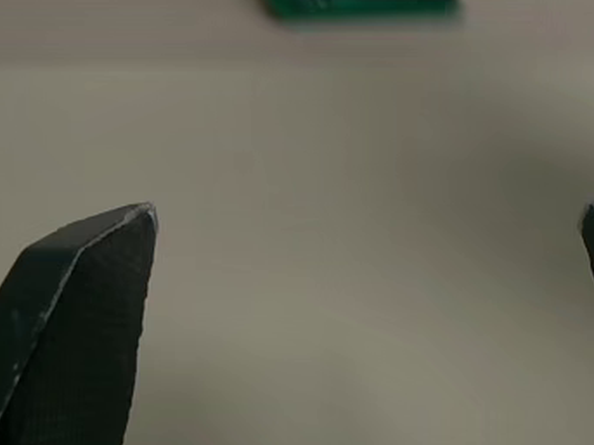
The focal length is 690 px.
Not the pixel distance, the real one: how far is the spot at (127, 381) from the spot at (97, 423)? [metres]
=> 0.012 m or so.
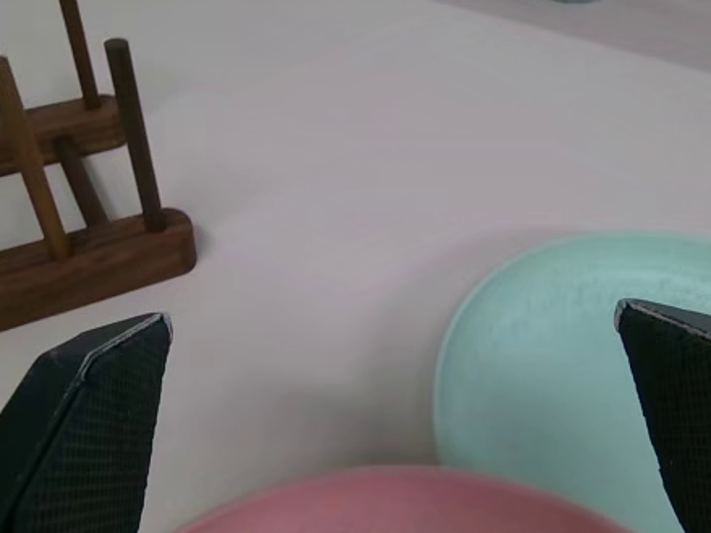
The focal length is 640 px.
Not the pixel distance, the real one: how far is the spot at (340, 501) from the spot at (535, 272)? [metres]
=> 0.130 m or so.
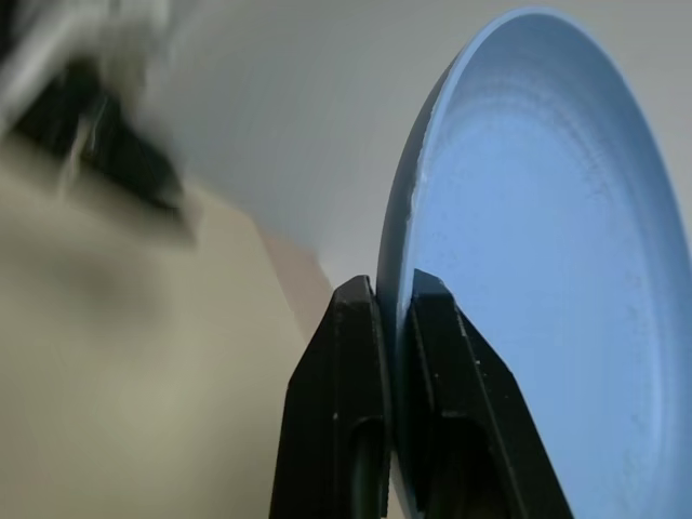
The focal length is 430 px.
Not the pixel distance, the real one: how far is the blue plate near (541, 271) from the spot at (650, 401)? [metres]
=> 0.090 m or so.
